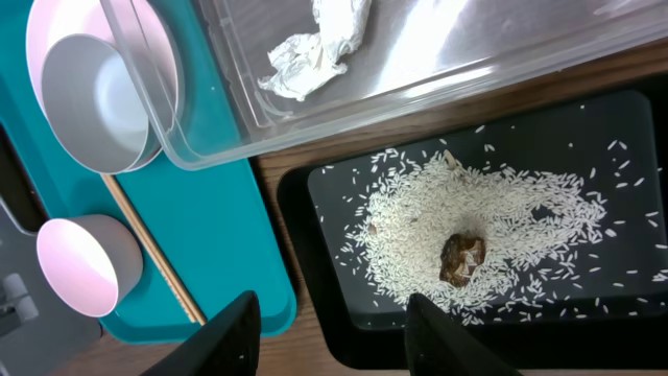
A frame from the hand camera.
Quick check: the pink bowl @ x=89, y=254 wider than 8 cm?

yes

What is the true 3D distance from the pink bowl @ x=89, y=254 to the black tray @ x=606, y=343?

Close to 51.5 cm.

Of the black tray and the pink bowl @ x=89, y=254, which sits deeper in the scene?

I'd go with the pink bowl.

